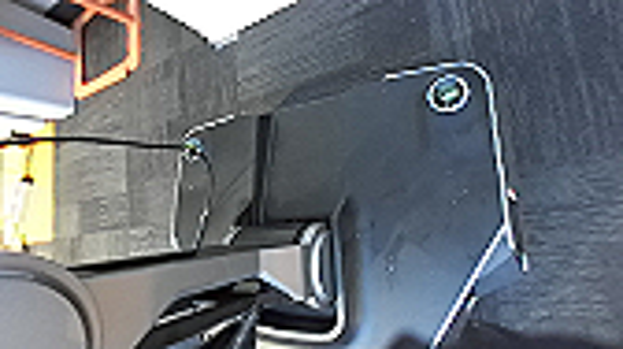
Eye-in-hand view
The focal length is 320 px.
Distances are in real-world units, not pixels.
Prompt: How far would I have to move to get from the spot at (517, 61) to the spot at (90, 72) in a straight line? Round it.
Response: 169 centimetres

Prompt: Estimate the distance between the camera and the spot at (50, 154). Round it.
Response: 166 centimetres

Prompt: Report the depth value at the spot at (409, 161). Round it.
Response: 50 centimetres

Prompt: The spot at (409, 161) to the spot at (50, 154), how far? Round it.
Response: 187 centimetres

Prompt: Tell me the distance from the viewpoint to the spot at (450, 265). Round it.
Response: 44 centimetres

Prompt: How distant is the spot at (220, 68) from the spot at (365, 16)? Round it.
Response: 53 centimetres

